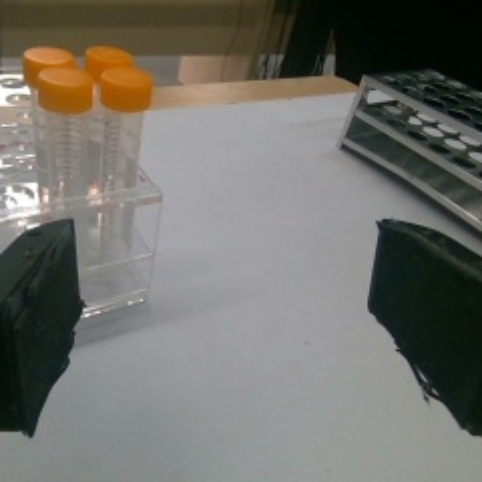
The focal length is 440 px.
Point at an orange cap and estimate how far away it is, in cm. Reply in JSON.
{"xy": [63, 87], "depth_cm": 15.8}
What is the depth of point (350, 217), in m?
0.342
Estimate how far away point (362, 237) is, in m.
0.324
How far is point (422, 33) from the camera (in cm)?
115.2
